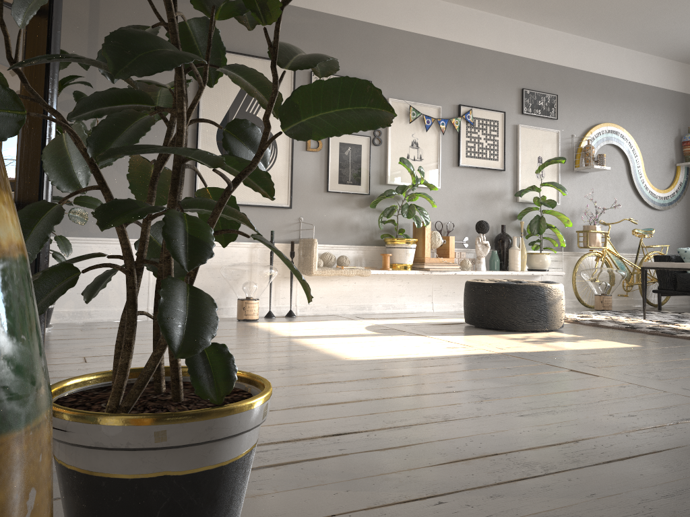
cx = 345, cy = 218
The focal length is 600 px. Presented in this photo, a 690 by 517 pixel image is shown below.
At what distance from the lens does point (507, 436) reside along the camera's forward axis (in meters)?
1.72

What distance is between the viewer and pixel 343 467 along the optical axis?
1452 mm

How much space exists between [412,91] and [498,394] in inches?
150

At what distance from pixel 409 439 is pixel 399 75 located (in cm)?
433

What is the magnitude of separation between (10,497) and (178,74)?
78 cm

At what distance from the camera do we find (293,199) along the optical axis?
197 inches

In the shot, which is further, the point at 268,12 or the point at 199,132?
the point at 199,132

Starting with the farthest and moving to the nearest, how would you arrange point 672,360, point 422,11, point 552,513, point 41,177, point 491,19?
point 491,19 → point 422,11 → point 672,360 → point 41,177 → point 552,513

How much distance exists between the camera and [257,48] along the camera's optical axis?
4907 millimetres

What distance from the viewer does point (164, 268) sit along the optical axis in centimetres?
95

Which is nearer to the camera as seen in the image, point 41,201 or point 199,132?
point 41,201

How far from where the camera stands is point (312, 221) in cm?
507

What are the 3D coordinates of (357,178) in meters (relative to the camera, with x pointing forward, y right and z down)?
(5.26, 0.11, -0.34)

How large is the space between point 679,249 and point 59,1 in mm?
6471

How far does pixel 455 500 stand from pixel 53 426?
0.84 meters

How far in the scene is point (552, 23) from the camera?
630 cm

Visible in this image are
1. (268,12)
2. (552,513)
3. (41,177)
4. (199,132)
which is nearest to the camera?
(268,12)

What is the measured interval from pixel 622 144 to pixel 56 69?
6685mm

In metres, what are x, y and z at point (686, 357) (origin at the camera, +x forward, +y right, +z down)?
(3.23, 1.85, 0.76)

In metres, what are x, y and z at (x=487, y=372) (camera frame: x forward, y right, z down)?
(2.68, 0.64, 0.70)

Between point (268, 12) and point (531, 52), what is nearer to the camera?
point (268, 12)

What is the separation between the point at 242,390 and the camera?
1069mm

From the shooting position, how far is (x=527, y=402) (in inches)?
84.2
